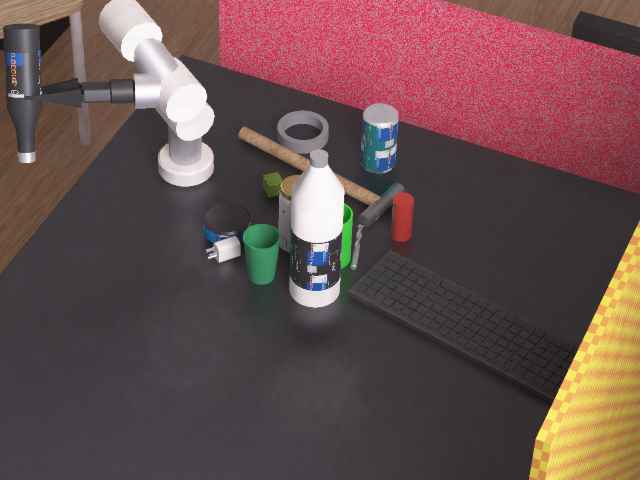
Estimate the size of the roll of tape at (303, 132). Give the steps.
Real size ~ 9.7 cm
Endpoints: (277, 132), (328, 132)
Apparent size = 328 - 277 = 51 px
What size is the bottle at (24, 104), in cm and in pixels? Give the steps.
Real size ~ 23.8 cm
Endpoints: (21, 24), (27, 162)
Apparent size = sqrt((27 - 21)**2 + (162 - 24)**2) = 138 px
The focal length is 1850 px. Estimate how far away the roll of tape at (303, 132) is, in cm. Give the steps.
Depth = focal length * real size / apparent size = 1850 * 9.7 / 51 = 351.9 cm
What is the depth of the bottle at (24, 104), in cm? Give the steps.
Depth = focal length * real size / apparent size = 1850 * 23.8 / 138 = 319.1 cm
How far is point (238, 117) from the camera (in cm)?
356.4
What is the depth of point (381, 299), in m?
3.195
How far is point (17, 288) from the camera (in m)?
3.216
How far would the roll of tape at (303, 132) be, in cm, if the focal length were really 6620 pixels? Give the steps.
Depth = focal length * real size / apparent size = 6620 * 9.7 / 51 = 1259.1 cm
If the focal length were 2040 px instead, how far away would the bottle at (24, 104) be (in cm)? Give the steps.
Depth = focal length * real size / apparent size = 2040 * 23.8 / 138 = 351.8 cm
